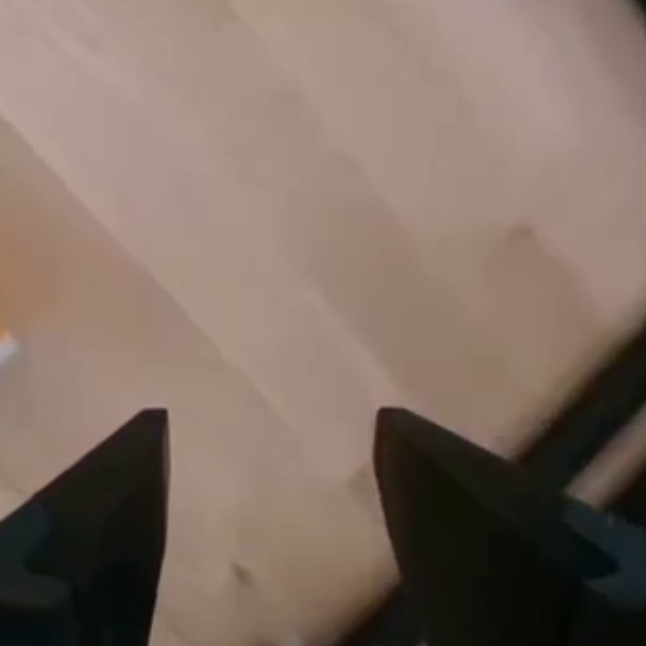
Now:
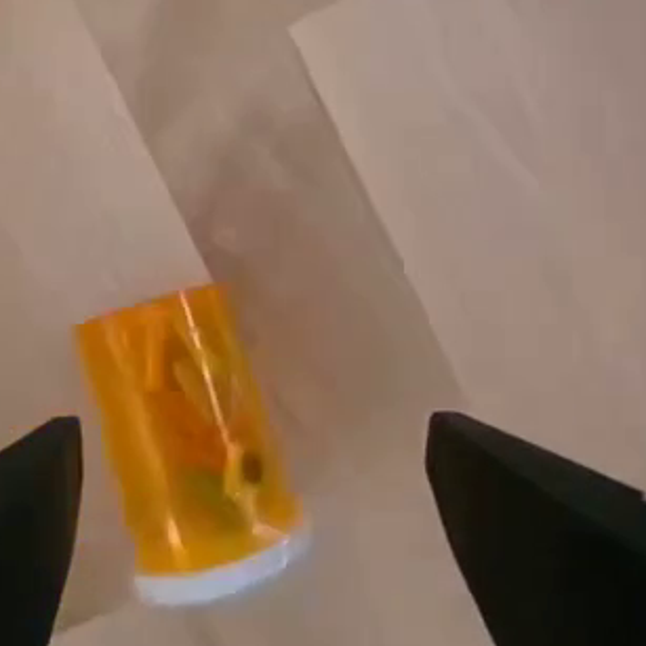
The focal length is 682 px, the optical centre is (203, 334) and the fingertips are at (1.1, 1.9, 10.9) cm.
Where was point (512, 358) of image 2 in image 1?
[142, 208]
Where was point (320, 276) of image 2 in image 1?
out of view
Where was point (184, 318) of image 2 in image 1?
out of view
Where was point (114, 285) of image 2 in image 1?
out of view
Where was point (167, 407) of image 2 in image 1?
out of view
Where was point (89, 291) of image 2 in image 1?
out of view
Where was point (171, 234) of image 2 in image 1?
out of view
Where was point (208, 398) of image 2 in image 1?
out of view
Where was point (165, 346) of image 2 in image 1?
out of view
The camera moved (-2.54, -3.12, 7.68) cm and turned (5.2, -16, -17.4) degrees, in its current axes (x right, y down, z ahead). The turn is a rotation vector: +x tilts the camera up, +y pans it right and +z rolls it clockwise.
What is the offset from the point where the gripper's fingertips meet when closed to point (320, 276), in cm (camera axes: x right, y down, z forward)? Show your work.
In image 1: out of view, so can't triangulate
Depth by eye ≈ 18.5 cm
Right of the camera = (x - centre x) * depth / focal length = (320 - 203) * 18.5 / 682 = 3.2 cm
Down from the camera = (y - centre y) * depth / focal length = (276 - 334) * 18.5 / 682 = -1.6 cm
Offset = (right, down, depth) - fingertips = (3.2, -1.6, 18.5) - (1.1, 1.9, 10.9) = (2.1, -3.5, 7.6) cm
Would closing now pinch that exact spot? no
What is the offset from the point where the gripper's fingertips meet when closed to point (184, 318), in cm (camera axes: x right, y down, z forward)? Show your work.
In image 1: out of view, so can't triangulate
Depth by eye ≈ 16.6 cm
Right of the camera = (x - centre x) * depth / focal length = (184 - 203) * 16.6 / 682 = -0.5 cm
Down from the camera = (y - centre y) * depth / focal length = (318 - 334) * 16.6 / 682 = -0.4 cm
Offset = (right, down, depth) - fingertips = (-0.5, -0.4, 16.6) - (1.1, 1.9, 10.9) = (-1.6, -2.3, 5.7) cm
Would closing now pinch that exact spot? no
